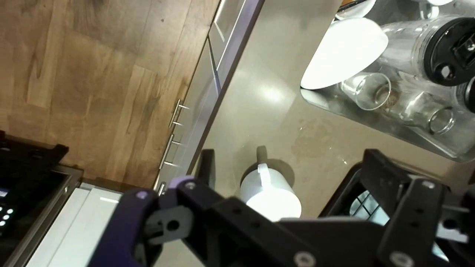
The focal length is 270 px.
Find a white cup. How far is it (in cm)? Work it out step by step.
Pixel: (268, 195)
Endpoints: (245, 176), (300, 214)
Apparent size = sqrt((300 - 245)^2 + (214 - 176)^2) = 67 px
Physical size: about 10.2 cm
Depth = focal length * physical size / apparent size = 270 * 10.2 / 67 = 41.1 cm
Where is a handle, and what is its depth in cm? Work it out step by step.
Pixel: (262, 169)
Endpoints: (261, 163), (267, 187)
Apparent size = sqrt((267 - 261)^2 + (187 - 163)^2) = 25 px
Physical size: about 3.7 cm
Depth = focal length * physical size / apparent size = 270 * 3.7 / 25 = 40.0 cm
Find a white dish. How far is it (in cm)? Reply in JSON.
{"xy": [353, 43], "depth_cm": 46.7}
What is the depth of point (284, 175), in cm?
46.5
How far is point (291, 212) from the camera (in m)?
0.403
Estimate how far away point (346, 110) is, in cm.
48.1
